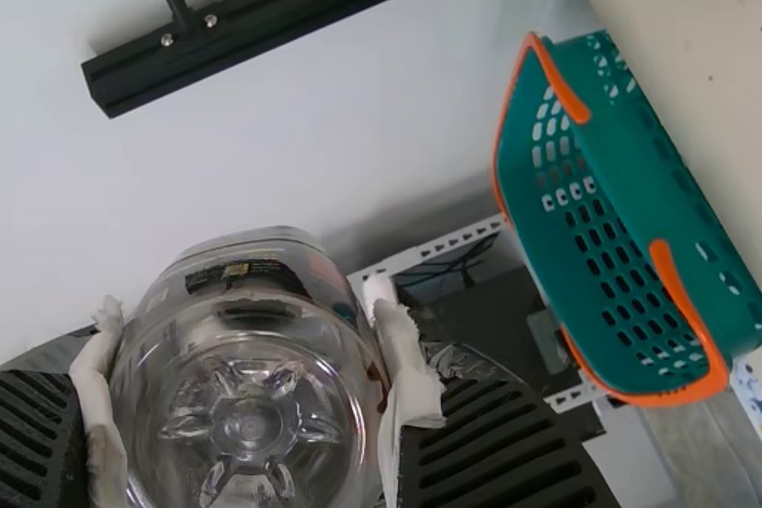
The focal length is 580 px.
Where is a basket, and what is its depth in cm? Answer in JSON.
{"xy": [657, 301], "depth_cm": 68.3}
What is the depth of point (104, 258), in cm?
92.5
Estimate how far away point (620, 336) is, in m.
0.699
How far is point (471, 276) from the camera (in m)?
1.215
